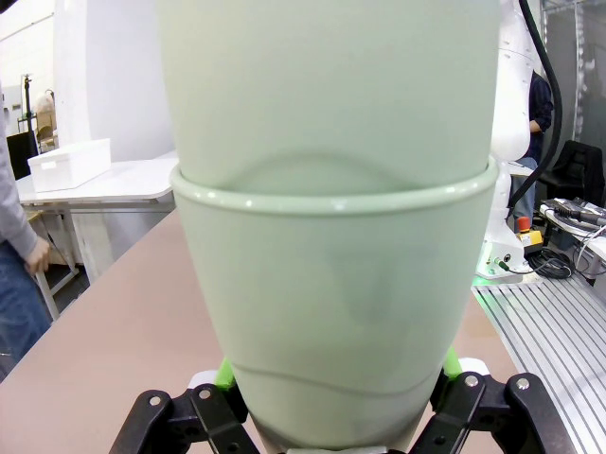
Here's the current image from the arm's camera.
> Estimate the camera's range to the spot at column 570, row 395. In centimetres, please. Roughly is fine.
40 centimetres.
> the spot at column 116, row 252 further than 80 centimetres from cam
Yes.
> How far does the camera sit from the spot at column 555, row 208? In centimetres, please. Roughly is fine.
94 centimetres.
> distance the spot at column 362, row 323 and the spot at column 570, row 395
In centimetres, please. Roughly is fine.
60 centimetres.
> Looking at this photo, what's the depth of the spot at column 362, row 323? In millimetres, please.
65 millimetres.
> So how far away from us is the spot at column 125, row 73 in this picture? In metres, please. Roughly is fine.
1.95 metres.
